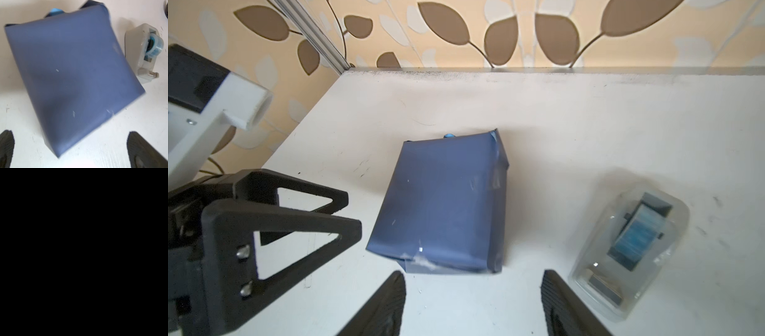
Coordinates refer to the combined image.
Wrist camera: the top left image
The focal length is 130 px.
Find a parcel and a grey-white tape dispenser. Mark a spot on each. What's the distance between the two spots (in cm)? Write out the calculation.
Parcel: at (66, 74), depth ~ 14.4 cm
Grey-white tape dispenser: at (140, 50), depth ~ 27.0 cm
Difference in the image plane ~ 15.4 cm
Depth difference = 27.0 - 14.4 = 12.6 cm
Distance = sqrt(difference in the image plane**2 + depth difference**2) = sqrt(15.4**2 + 12.6**2) = 19.9 cm
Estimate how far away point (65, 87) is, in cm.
14.0
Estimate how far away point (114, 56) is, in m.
0.173
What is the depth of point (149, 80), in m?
0.280
